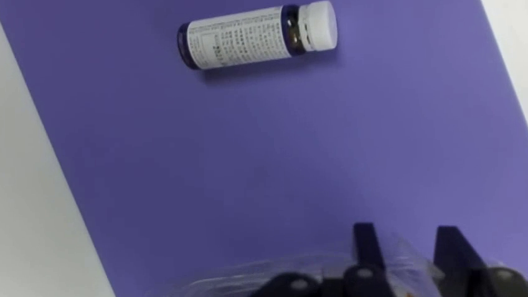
Input: I want to know how far the lone bottle at pixel (243, 40) is from the camera.
1) 0.80 m
2) 0.34 m
3) 0.52 m
4) 0.22 m
Output: 4
Input: How long is the lone bottle at pixel (243, 40) from one end to the other?
1) 0.01 m
2) 0.08 m
3) 0.04 m
4) 0.02 m
Output: 2
